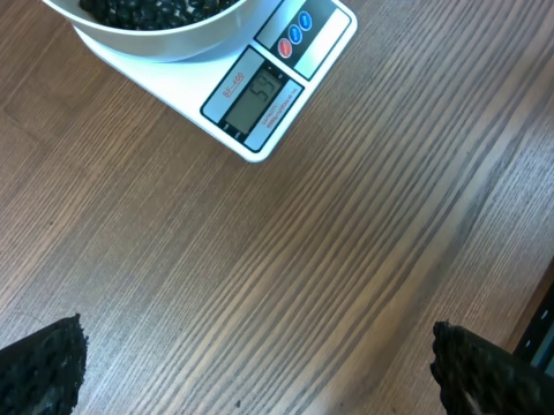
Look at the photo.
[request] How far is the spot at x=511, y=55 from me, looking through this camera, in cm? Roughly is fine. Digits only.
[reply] 33
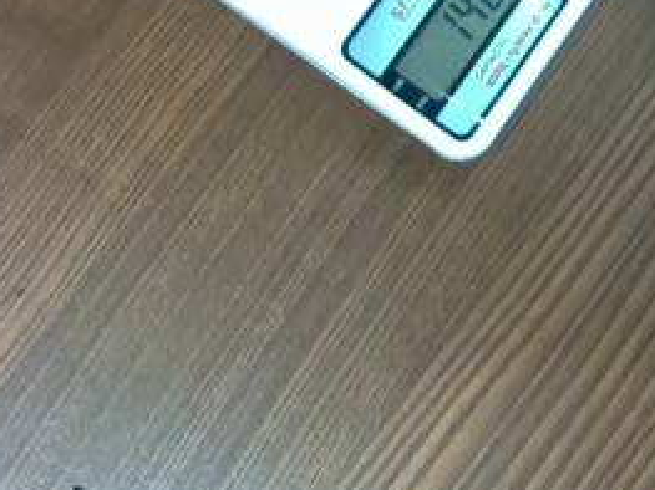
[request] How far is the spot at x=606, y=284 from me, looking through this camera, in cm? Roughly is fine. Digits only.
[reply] 29
